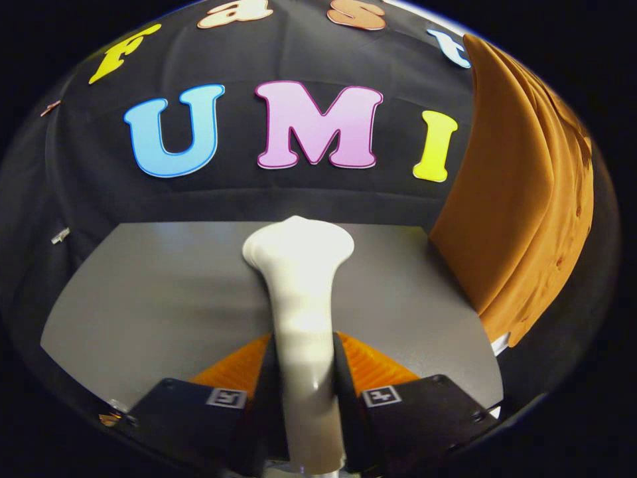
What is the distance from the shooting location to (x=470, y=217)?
201 mm

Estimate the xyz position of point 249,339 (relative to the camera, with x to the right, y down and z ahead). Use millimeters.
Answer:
(-57, 96, 157)

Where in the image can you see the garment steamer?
(300,279)

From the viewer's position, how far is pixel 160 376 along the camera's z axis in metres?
0.10

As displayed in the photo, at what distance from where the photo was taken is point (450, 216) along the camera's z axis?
241mm

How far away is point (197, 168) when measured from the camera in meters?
0.54

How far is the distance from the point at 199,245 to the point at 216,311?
12.1cm

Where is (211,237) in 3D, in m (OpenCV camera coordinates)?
(-0.147, -0.004, 0.273)

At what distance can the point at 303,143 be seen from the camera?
0.55 m

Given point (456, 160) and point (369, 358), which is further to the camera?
point (456, 160)

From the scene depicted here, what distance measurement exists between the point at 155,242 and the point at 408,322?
34.3 cm

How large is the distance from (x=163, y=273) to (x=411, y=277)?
11.55 inches

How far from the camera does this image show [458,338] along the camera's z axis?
0.523 feet

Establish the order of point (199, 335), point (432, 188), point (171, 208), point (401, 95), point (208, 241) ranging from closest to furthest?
1. point (199, 335)
2. point (208, 241)
3. point (401, 95)
4. point (171, 208)
5. point (432, 188)

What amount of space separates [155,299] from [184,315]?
0.155ft

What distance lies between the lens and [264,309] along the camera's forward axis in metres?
0.19

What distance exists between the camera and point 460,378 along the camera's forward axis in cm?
11.8

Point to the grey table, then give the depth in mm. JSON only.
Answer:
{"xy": [160, 291], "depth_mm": 184}

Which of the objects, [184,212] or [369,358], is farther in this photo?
[184,212]

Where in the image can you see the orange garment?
(512, 199)
